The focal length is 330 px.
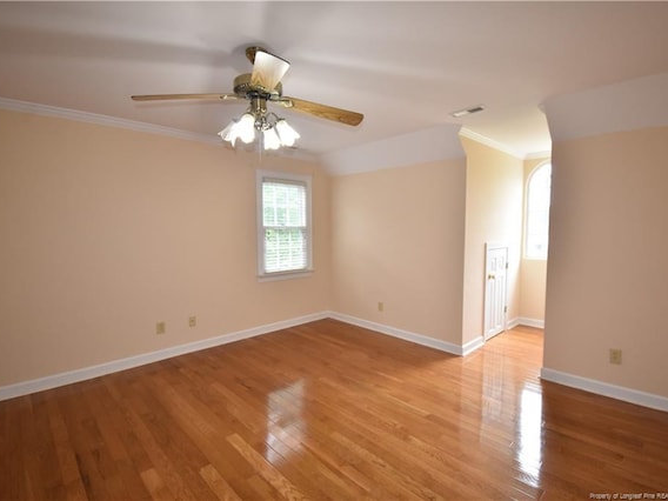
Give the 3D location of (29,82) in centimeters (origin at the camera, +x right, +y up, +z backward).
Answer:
(-208, 115, -229)

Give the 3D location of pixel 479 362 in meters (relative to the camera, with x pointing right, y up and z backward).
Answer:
(1.47, -1.14, -3.30)

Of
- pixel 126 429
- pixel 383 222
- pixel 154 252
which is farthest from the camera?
pixel 383 222

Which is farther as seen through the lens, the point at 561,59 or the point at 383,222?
the point at 383,222

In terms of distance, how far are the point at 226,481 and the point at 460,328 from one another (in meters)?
2.62

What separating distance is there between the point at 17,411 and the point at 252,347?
1901mm

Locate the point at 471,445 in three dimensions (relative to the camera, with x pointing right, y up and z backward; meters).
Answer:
(0.85, -1.21, -2.03)

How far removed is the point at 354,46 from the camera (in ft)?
5.91

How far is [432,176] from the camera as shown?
366 centimetres

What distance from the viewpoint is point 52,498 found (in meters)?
1.70

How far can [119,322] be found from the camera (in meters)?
3.16

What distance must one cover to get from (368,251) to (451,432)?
2.54 metres

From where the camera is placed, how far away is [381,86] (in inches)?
91.3

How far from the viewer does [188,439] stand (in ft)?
7.02

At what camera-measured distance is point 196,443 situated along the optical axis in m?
2.09

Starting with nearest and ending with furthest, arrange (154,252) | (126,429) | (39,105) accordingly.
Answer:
(126,429) < (39,105) < (154,252)

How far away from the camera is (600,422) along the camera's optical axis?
2240 millimetres

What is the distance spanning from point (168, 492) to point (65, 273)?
2147mm

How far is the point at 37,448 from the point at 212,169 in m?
2.71

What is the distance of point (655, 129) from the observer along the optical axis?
2.35 meters

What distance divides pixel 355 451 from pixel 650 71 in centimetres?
301

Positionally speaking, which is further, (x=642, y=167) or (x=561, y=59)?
(x=642, y=167)
